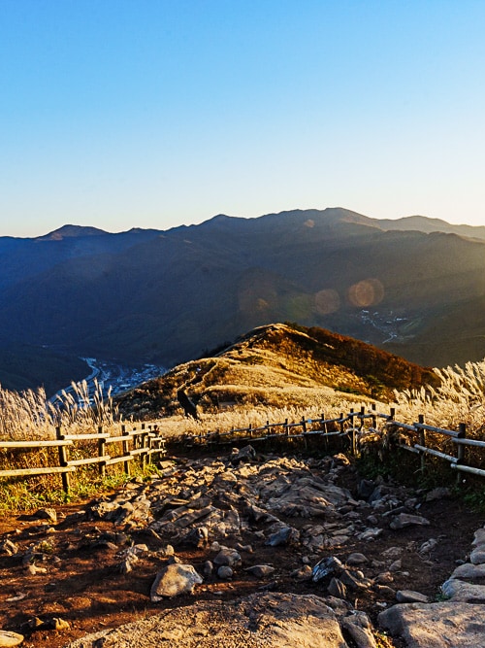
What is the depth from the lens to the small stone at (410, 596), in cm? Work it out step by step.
Edges: (395, 597), (429, 597)
True span parallel to the image plane ≈ 28.9 cm
Span in the image = 429 − 395 = 34 px
Focal length ≈ 530 px
Depth = focal length × true span ÷ span in the image = 530 × 28.9 ÷ 34 = 450.5 cm
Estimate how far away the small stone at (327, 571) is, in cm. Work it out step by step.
Edges: (311, 579), (342, 562)
True span parallel to the image plane ≈ 33.1 cm
Span in the image = √((342 − 311)² + (579 − 562)²) = 35 px
Depth = focal length × true span ÷ span in the image = 530 × 33.1 ÷ 35 = 501.2 cm
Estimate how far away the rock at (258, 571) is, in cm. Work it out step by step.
Edges: (244, 570), (274, 570)
True span parallel to the image plane ≈ 29.6 cm
Span in the image = 274 − 244 = 30 px
Depth = focal length × true span ÷ span in the image = 530 × 29.6 ÷ 30 = 522.9 cm
